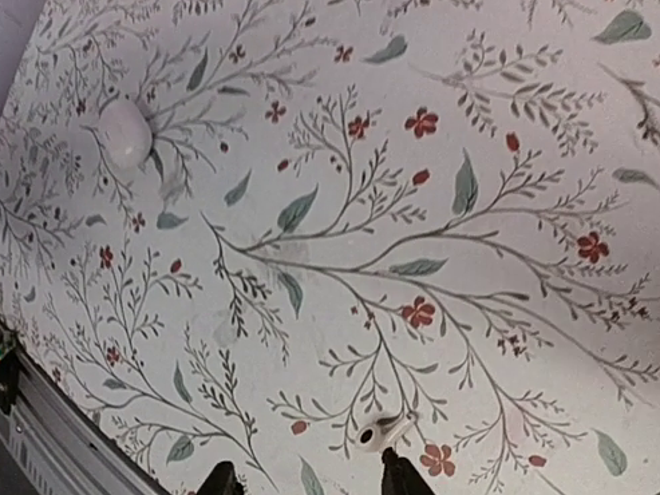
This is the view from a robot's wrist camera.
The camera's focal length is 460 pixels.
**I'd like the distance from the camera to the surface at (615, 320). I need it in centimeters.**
17.5 cm

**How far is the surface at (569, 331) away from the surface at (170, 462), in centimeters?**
25.8 cm

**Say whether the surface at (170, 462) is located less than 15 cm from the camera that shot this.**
No

